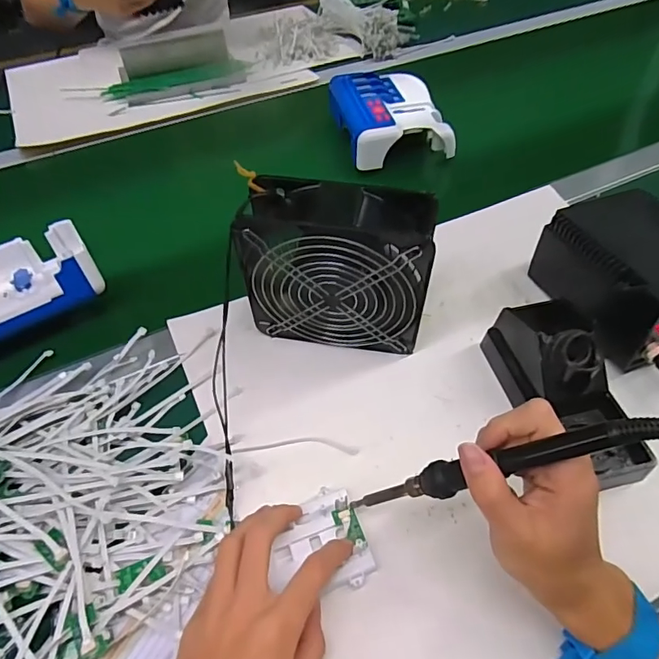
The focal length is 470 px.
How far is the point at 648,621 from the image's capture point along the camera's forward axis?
27.4cm

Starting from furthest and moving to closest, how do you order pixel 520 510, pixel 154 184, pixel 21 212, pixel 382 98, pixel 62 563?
pixel 154 184 > pixel 21 212 > pixel 382 98 > pixel 62 563 > pixel 520 510

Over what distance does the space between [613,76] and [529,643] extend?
4.730ft

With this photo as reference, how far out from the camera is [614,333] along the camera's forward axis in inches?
16.19

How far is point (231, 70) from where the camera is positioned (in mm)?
794

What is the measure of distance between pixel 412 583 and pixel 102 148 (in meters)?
0.743

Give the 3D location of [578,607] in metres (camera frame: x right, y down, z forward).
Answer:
(0.142, 0.158, 0.270)

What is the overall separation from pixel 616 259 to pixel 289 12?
0.841 m

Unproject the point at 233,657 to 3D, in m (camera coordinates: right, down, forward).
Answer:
(-0.051, 0.172, 0.249)

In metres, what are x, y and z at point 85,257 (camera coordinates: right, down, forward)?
(-0.229, -0.067, 0.444)

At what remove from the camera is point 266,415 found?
0.411 m

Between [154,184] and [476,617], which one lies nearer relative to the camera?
[476,617]

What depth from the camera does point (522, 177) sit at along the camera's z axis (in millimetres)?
1567

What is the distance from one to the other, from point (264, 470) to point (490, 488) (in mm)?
191

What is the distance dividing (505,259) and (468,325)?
113 millimetres

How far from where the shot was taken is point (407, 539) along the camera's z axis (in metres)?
0.343

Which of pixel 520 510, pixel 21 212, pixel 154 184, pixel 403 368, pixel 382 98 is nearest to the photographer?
pixel 520 510

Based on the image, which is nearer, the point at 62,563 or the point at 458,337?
the point at 62,563

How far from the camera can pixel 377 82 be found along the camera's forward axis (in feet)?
2.155

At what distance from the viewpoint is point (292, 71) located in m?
0.806

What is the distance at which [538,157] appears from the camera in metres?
1.507

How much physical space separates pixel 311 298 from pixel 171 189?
0.557 meters

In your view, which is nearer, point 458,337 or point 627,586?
point 627,586
